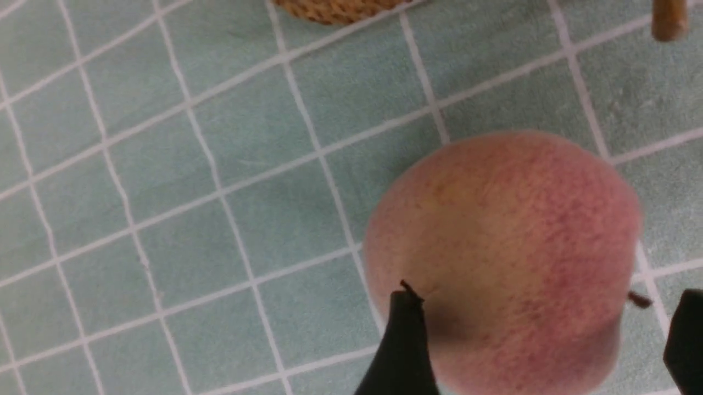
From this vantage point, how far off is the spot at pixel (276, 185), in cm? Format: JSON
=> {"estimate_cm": 20.3}
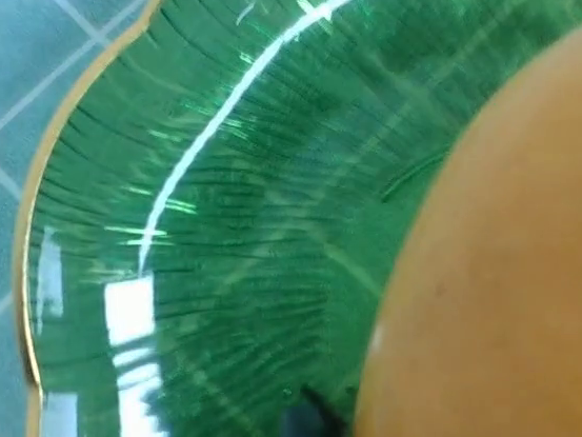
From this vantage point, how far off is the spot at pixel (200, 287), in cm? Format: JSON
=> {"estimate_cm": 24.1}
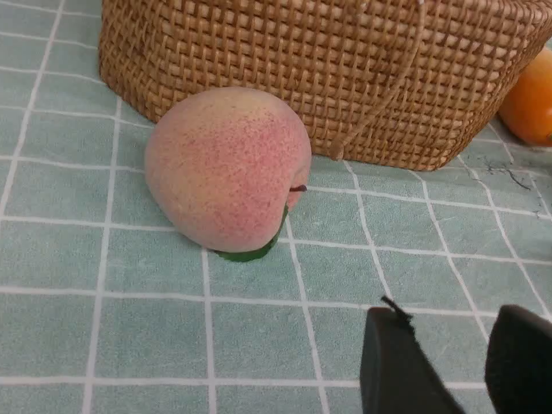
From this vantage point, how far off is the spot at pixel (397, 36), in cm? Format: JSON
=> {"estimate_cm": 27.3}
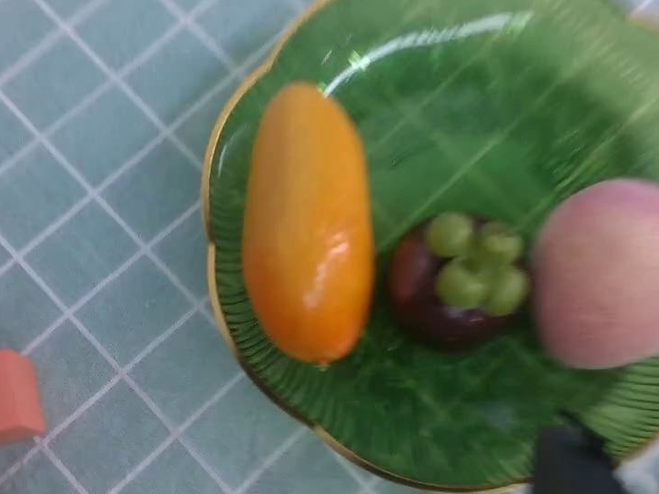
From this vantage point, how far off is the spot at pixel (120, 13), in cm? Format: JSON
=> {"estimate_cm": 44.9}
